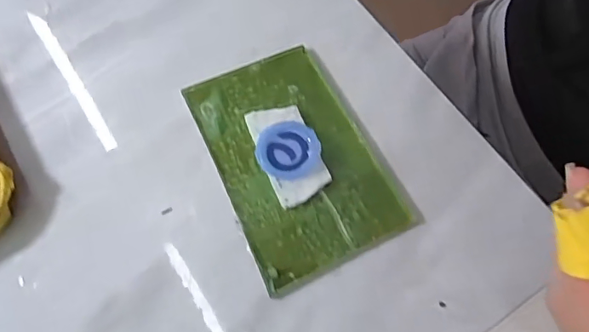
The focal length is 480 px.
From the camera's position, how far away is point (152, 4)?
25.6cm

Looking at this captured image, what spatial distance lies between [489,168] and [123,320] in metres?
0.171

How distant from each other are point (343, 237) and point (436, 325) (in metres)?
0.051

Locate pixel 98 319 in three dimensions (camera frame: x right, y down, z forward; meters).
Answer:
(-0.081, 0.063, 0.198)

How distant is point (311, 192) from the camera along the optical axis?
8.24 inches

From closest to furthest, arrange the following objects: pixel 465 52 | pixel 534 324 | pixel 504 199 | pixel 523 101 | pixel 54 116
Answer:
1. pixel 534 324
2. pixel 504 199
3. pixel 54 116
4. pixel 523 101
5. pixel 465 52

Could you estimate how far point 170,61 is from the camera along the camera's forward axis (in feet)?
0.792

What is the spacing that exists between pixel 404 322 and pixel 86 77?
0.621 ft

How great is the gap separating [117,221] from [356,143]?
112 mm

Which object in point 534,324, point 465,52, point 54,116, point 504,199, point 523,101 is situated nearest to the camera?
point 534,324

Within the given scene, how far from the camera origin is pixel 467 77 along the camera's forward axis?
1.383ft

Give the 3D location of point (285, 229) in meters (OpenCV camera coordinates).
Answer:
(-0.004, 0.027, 0.208)

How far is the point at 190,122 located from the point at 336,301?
0.105m

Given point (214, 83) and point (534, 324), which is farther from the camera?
point (214, 83)

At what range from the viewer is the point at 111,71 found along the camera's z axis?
0.794 ft

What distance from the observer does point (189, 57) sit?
0.795 feet

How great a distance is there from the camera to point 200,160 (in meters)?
0.222

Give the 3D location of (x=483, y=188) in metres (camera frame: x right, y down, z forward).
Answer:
(0.084, 0.010, 0.215)

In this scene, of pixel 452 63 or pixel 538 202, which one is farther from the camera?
pixel 452 63

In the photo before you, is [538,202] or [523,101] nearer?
[538,202]

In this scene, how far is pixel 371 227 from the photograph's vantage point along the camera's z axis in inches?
8.10

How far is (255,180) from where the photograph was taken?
0.701 ft

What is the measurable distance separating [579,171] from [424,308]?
0.083m
